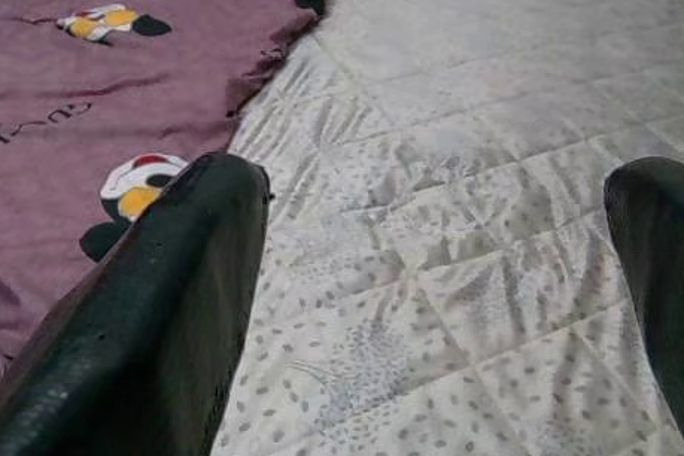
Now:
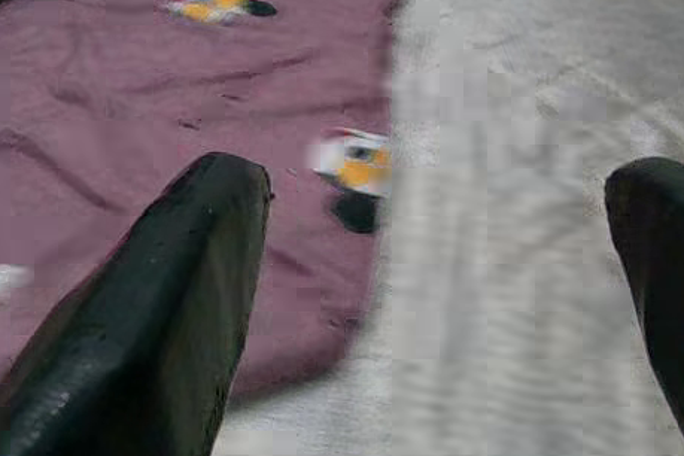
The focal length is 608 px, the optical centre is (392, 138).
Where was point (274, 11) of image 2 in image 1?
[166, 31]
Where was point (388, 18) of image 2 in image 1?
[276, 44]
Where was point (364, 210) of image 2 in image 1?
hidden
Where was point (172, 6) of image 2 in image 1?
[64, 21]
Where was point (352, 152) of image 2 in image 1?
[153, 179]
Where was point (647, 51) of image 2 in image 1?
[562, 97]
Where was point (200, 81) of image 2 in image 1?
[44, 95]
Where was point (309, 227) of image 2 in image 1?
[49, 255]
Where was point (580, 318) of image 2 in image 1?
[313, 390]
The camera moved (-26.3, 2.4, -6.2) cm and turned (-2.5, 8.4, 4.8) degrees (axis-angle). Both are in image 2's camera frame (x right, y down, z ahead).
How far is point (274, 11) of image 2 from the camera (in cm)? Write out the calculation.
Match in image 1: (166, 31)
Lens distortion: small
Corrected for the turn = (166, 31) rotated by (2.5, -8.4, -4.8) degrees = (45, 20)
Shift in x = 45 − 274 = -229 px
Pixels from centre = 45 − 392 = -347 px
Depth = (focal length × move right − pixels from centre × move ahead) / shift = (608 × (-26.3) − (-347) × (-6.2)) / (-229) = (-15990.4 − 2151.4) / (-229) = -18141.8 / (-229) = 79.2 cm
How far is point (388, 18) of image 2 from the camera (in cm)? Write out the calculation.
Match in image 1: (276, 44)
Lens distortion: small
Corrected for the turn = (276, 44) rotated by (2.5, -8.4, -4.8) degrees = (170, 27)
Shift in x = 170 − 388 = -218 px
Pixels from centre = 170 − 392 = -222 px
Depth = (focal length × move right − pixels from centre × move ahead) / shift = (608 × (-26.3) − (-222) × (-6.2)) / (-218) = (-15990.4 − 1376.4) / (-218) = -17366.8 / (-218) = 79.7 cm
